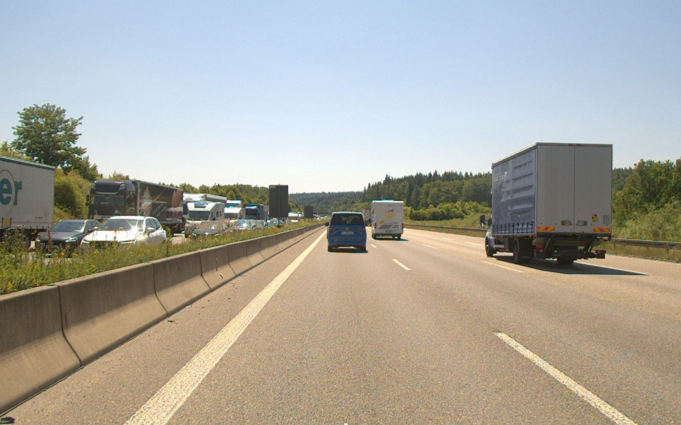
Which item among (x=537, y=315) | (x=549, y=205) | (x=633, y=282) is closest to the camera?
(x=537, y=315)

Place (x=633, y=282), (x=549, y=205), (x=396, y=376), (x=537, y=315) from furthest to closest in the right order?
1. (x=549, y=205)
2. (x=633, y=282)
3. (x=537, y=315)
4. (x=396, y=376)

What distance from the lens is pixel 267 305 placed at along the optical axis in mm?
12137

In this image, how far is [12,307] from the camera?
5774 millimetres

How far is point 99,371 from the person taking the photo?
683cm

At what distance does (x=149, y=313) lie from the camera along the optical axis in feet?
31.4

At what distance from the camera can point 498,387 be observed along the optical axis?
6360 mm

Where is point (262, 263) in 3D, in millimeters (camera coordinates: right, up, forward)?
(-2633, -1661, 23123)

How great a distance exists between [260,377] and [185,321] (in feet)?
12.6

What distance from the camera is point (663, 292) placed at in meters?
15.7

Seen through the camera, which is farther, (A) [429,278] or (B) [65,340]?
(A) [429,278]

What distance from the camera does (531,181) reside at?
76.0ft

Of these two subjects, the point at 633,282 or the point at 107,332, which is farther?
the point at 633,282

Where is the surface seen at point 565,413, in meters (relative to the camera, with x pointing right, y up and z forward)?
(1.82, -1.56, 5.48)

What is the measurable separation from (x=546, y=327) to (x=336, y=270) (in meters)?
11.0

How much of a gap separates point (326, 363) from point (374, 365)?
513mm

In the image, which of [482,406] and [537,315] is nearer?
[482,406]

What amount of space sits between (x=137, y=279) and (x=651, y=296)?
10.8 m

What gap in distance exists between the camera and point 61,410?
5.50 m

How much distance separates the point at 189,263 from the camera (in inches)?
503

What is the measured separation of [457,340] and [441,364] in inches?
63.0

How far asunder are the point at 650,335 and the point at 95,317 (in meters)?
7.23

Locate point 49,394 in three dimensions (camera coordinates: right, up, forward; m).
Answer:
(-2.51, -1.50, 5.91)
